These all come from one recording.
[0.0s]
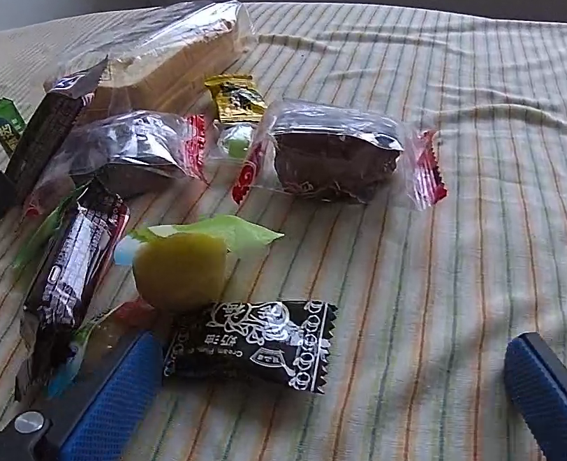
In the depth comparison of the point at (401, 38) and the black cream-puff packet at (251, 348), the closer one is the black cream-puff packet at (251, 348).
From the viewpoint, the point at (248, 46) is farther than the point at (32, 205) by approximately 10.0 cm.
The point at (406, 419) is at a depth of 10.2 cm.
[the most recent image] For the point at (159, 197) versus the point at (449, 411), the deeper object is the point at (159, 197).
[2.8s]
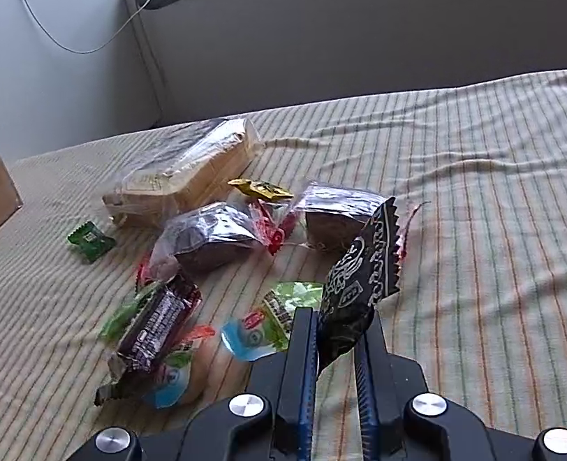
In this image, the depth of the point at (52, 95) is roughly 64.8 cm.
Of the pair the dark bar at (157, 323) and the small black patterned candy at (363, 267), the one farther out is the dark bar.
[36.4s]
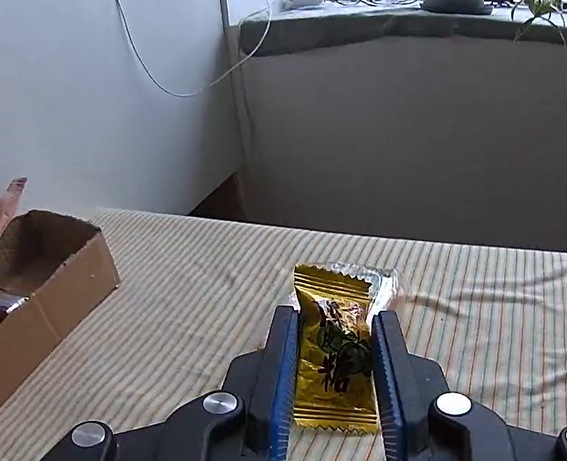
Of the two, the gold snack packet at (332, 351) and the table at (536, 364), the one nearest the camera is the gold snack packet.
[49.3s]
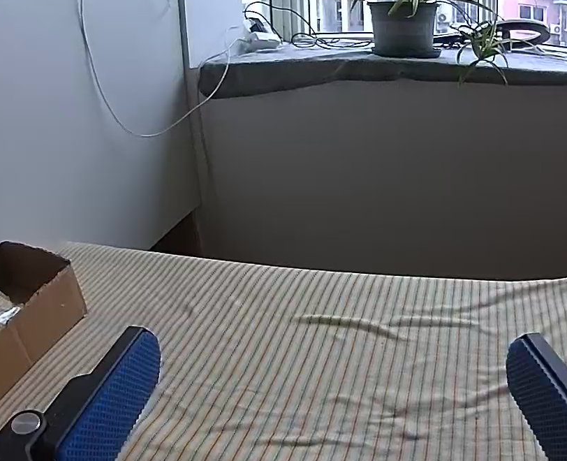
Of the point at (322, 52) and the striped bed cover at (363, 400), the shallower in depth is the striped bed cover at (363, 400).
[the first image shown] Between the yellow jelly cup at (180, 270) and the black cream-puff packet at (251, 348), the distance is 2.8 cm.
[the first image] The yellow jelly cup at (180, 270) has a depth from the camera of 11.6 cm.
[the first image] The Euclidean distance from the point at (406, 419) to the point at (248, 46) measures 24.0 cm.
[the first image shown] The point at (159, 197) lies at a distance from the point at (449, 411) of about 13.2 cm.
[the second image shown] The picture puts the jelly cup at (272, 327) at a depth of 17.2 cm.
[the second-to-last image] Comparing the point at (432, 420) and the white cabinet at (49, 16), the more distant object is the white cabinet at (49, 16).
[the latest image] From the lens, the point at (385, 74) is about 74.3 cm away.
